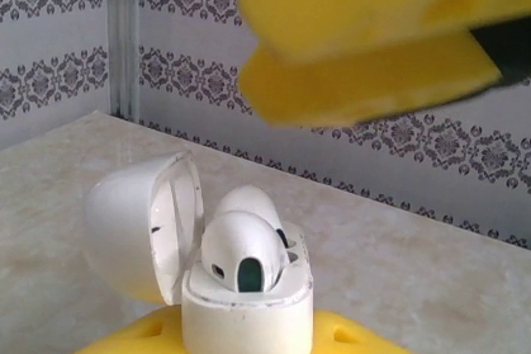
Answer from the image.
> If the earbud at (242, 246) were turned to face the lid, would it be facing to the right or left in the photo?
Left.
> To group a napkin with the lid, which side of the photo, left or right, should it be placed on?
Left.
